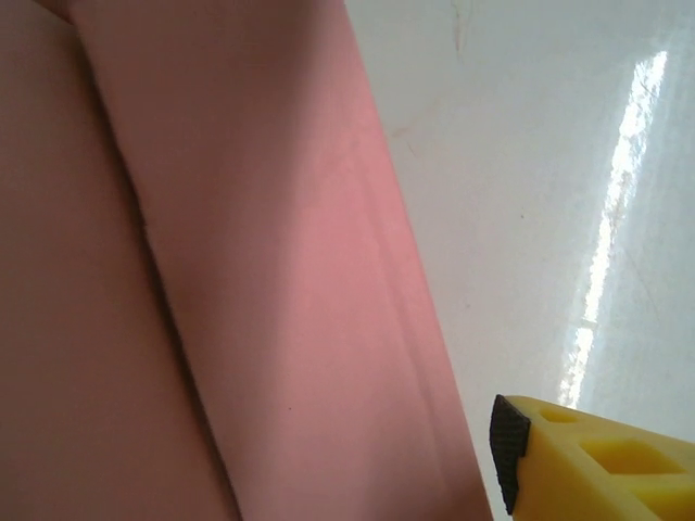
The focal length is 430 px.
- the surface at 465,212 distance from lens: 0.17 metres
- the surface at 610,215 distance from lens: 0.16 metres
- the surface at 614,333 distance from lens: 0.17 metres
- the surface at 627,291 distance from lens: 0.16 metres
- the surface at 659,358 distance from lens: 0.17 metres
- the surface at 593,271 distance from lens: 0.16 metres
